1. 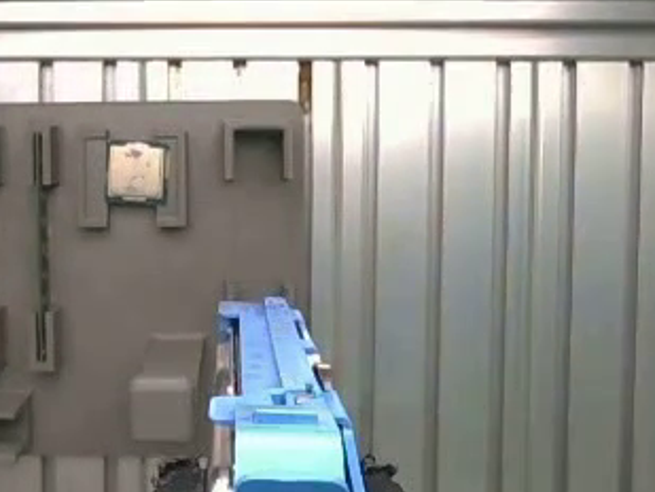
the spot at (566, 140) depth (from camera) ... 20.8 inches
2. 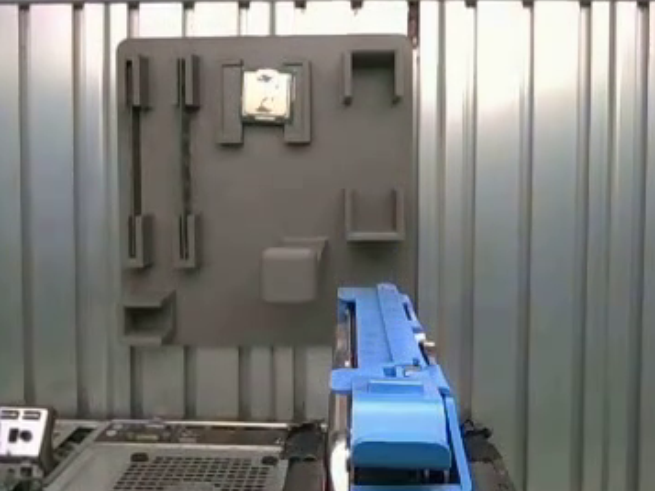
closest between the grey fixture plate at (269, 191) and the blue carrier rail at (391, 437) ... the blue carrier rail
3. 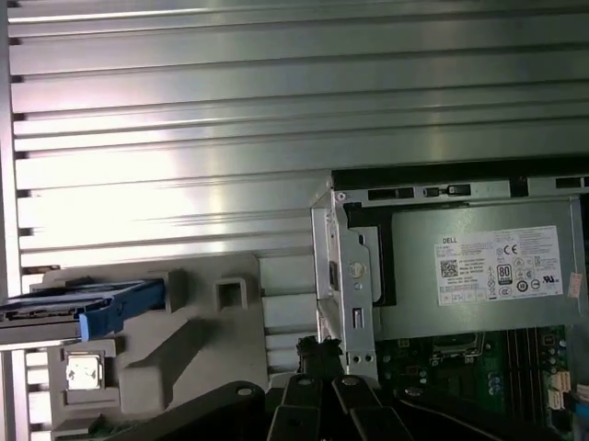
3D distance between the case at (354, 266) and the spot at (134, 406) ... 6.4 inches
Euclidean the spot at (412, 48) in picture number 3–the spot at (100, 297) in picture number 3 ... 14.8 inches
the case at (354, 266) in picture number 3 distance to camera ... 8.0 inches
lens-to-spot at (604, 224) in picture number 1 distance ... 21.1 inches
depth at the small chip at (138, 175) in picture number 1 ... 19.1 inches
